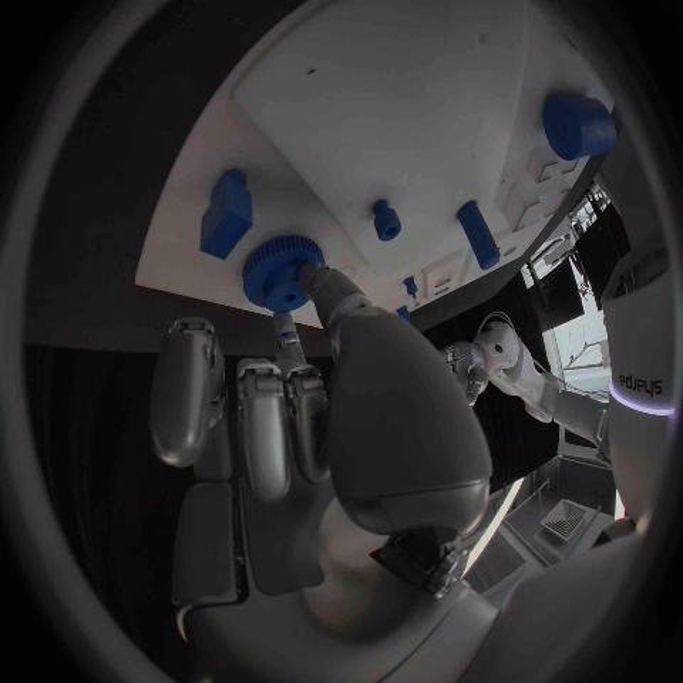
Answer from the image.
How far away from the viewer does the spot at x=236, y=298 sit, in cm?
Close to 14.4 centimetres.
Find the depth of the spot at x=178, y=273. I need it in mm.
It's roughly 94 millimetres from the lens.
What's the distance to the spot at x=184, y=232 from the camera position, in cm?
The spot at x=184, y=232 sits about 7.5 centimetres away.
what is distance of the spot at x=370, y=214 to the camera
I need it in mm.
The camera is 93 millimetres from the spot at x=370, y=214.
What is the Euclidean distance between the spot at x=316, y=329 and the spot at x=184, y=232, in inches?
Approximately 8.7 inches.
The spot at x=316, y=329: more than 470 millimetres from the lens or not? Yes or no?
no
